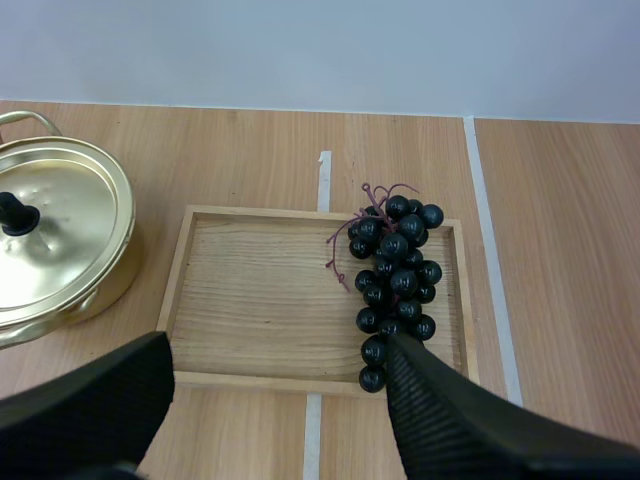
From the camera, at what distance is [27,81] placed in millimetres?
432

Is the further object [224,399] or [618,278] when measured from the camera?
[618,278]

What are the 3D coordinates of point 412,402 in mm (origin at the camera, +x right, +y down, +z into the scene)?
(21, 38, 92)

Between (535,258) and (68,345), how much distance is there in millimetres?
435

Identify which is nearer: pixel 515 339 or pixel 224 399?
pixel 224 399

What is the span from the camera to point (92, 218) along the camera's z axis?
12.21 inches

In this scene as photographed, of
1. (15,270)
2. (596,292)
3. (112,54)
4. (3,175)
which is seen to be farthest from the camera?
(112,54)

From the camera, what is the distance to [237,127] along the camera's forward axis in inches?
17.45

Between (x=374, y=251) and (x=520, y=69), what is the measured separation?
0.812 ft

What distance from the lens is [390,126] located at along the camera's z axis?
44.5 cm

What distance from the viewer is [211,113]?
0.452m

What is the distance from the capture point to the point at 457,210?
1.297ft

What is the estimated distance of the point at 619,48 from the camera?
363 millimetres

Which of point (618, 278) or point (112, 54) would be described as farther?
point (112, 54)

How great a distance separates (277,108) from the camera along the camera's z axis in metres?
0.454

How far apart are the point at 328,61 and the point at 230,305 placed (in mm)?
260

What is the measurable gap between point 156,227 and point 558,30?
0.422 meters

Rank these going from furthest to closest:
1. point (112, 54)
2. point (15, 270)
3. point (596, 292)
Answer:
1. point (112, 54)
2. point (596, 292)
3. point (15, 270)

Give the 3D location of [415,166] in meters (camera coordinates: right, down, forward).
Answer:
(0.101, -0.084, 0.419)

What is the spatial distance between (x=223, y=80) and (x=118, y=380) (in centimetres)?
39.6

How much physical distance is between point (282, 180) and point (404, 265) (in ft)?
0.555

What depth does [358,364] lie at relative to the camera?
321 mm

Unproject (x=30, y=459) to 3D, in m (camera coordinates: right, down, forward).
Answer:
(-0.048, 0.035, 0.063)
